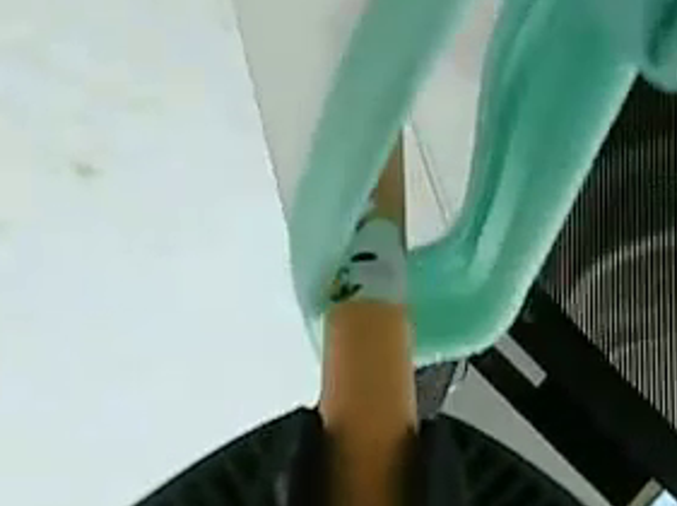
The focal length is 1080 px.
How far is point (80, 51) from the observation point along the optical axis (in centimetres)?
34.9

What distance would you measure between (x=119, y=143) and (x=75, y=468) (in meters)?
0.193

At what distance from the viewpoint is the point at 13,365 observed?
17.07 inches

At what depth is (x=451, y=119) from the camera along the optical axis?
1.665 ft

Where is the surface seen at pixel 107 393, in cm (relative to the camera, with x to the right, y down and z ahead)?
(-10.3, 6.3, 48.9)

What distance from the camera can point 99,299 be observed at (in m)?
0.440

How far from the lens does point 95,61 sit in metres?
0.356

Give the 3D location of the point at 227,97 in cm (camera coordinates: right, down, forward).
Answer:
(-4.1, -5.7, 40.6)

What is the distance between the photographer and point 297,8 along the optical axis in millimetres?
397

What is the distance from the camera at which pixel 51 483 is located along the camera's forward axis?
0.507m

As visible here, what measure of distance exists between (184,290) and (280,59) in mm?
117

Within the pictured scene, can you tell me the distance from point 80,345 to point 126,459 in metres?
0.107

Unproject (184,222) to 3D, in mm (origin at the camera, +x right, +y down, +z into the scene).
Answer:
(-62, -12, 442)

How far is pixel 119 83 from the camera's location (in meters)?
0.368

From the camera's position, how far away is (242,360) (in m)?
0.544

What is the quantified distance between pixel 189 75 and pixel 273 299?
16.3cm
